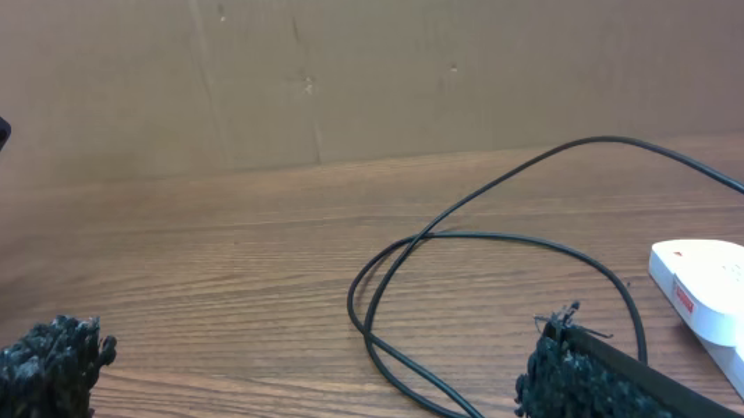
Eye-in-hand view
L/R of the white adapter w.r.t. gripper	Right
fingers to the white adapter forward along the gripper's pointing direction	154 mm
